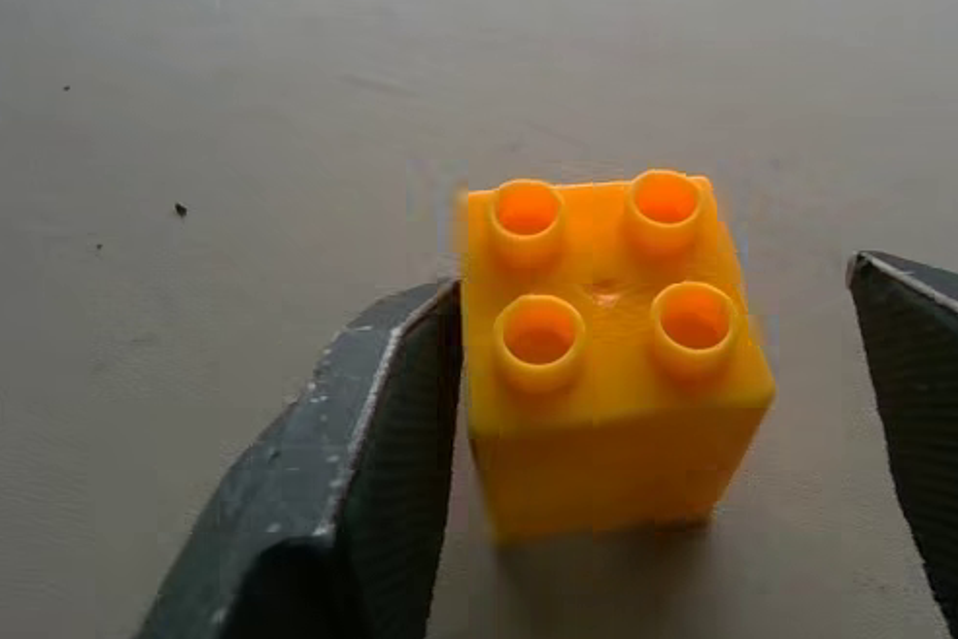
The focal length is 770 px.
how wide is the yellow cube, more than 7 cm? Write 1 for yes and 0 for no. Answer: 0
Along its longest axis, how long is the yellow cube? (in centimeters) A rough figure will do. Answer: 5
